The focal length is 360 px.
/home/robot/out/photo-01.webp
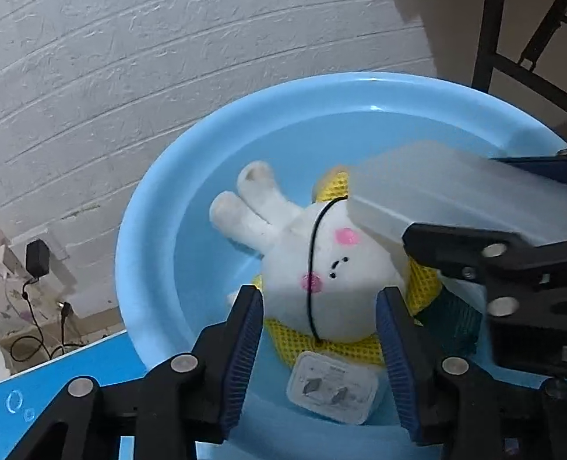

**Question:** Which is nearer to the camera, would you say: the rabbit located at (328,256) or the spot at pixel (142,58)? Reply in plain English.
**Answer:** The rabbit located at (328,256) and the spot at pixel (142,58) differ in depth, and the closer of them is the rabbit located at (328,256).

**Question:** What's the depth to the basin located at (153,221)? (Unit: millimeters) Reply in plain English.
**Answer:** By my estimate, the basin located at (153,221) is 176 millimetres from the camera.

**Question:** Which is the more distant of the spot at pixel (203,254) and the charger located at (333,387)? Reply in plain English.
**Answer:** Given the spot at pixel (203,254) and the charger located at (333,387), the farther one from the lens is the spot at pixel (203,254).

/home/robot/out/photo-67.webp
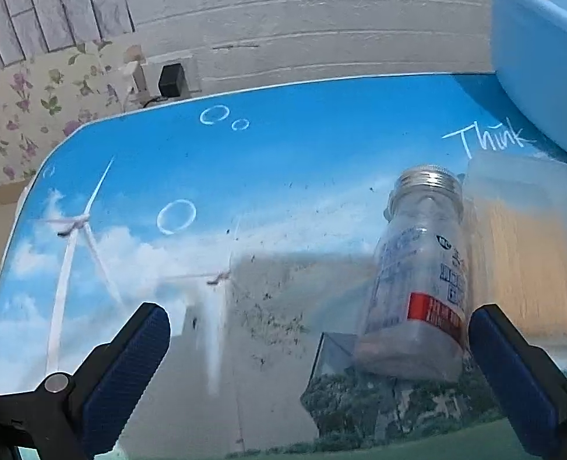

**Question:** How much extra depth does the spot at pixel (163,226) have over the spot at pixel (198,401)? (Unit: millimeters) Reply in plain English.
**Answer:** The spot at pixel (163,226) is more remote from the camera than the spot at pixel (198,401) by 50 millimetres.

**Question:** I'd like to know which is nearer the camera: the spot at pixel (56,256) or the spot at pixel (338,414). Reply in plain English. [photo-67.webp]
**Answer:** The spot at pixel (56,256) and the spot at pixel (338,414) differ in depth, and the closer of them is the spot at pixel (338,414).

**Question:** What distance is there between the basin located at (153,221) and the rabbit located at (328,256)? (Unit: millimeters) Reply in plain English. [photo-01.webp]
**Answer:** The Euclidean distance from the basin located at (153,221) to the rabbit located at (328,256) measures 91 millimetres.

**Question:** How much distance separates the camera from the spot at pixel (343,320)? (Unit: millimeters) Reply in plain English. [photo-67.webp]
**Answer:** The distance from the camera to the spot at pixel (343,320) is 137 millimetres.

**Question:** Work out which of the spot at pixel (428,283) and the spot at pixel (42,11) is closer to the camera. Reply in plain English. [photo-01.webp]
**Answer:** The spot at pixel (428,283) and the spot at pixel (42,11) differ in depth, and the closer of them is the spot at pixel (428,283).

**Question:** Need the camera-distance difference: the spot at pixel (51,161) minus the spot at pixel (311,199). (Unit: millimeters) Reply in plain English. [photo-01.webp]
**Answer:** Compared with the spot at pixel (311,199), the spot at pixel (51,161) is farther from the lens by 265 millimetres.

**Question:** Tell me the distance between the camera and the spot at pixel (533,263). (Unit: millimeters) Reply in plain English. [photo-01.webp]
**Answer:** The distance between the lens and the spot at pixel (533,263) is 81 millimetres.

